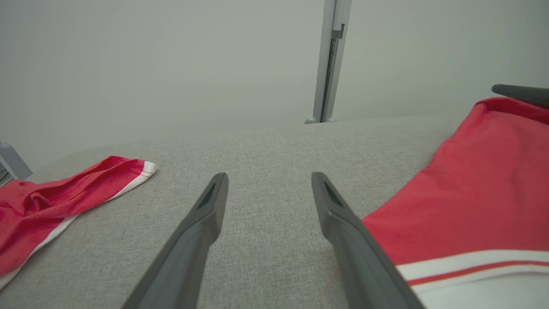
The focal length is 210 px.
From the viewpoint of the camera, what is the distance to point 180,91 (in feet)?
1.96

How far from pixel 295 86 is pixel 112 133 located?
582 mm

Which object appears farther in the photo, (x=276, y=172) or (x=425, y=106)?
(x=425, y=106)

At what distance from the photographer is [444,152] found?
0.769 feet

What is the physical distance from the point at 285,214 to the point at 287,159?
0.09m

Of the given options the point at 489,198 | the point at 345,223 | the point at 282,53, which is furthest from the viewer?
the point at 282,53

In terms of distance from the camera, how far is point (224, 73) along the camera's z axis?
0.59m

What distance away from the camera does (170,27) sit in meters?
0.51

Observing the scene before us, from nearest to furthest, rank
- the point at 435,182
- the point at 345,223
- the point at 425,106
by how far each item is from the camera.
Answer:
the point at 345,223, the point at 435,182, the point at 425,106

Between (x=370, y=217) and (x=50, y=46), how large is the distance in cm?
78.3

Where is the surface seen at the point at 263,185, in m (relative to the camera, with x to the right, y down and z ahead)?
(-0.012, 0.023, 0.228)

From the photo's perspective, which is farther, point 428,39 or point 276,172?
point 428,39

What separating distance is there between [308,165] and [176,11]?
519mm

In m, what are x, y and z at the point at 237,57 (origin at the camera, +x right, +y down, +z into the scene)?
(-0.101, -0.292, 0.570)

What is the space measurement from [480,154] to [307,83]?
1.644ft

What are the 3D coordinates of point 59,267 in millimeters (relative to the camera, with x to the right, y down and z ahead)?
(-171, 82, 157)

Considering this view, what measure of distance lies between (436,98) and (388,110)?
0.570 ft

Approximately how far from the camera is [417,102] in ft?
2.33

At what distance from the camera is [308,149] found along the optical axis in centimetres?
29.2

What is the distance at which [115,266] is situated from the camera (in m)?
0.16

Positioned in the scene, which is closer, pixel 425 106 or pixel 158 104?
pixel 158 104

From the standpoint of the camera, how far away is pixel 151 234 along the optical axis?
0.18 meters

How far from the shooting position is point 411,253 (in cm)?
14.6
